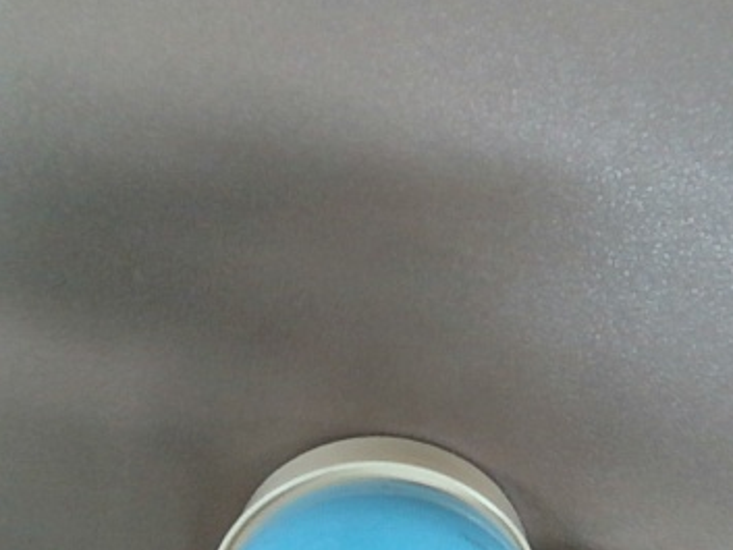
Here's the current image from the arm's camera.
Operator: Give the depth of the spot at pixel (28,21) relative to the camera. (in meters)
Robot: 0.147 m
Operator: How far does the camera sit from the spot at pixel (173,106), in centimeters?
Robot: 14.5 cm
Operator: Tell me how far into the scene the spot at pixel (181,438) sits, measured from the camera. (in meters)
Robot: 0.149 m
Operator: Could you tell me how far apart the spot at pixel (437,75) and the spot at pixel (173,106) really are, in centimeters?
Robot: 4.6 cm
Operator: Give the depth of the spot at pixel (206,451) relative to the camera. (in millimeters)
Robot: 148 mm
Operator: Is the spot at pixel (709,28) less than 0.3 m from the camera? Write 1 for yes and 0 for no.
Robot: 1
